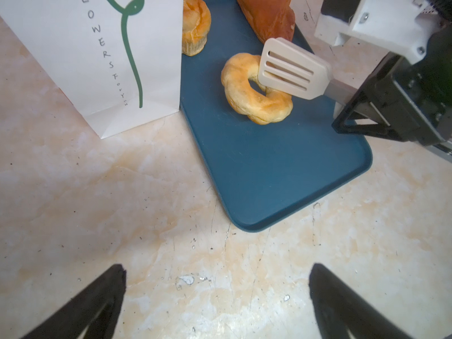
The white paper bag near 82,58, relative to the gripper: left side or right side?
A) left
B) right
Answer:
A
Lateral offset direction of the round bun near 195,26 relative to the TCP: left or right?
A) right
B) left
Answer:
B
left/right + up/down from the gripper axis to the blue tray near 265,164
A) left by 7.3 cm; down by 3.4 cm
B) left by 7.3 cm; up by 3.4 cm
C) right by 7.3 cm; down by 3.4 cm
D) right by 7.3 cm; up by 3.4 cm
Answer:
C
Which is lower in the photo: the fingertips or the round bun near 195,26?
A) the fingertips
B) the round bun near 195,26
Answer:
A
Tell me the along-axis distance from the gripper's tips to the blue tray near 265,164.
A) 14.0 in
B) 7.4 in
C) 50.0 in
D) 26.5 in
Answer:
B
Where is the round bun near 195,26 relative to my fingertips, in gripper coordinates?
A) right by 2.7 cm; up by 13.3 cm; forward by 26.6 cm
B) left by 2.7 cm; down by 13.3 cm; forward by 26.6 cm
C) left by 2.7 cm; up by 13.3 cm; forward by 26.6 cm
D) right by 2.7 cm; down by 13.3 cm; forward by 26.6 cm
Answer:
C
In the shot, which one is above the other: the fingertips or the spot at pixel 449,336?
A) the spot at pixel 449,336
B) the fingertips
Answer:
B
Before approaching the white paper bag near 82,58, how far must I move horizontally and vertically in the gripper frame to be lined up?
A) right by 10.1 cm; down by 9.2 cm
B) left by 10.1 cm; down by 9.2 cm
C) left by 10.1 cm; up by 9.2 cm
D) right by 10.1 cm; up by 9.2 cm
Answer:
C
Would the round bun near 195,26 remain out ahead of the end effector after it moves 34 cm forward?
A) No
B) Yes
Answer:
A
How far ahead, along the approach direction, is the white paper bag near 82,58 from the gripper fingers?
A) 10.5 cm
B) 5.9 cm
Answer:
A
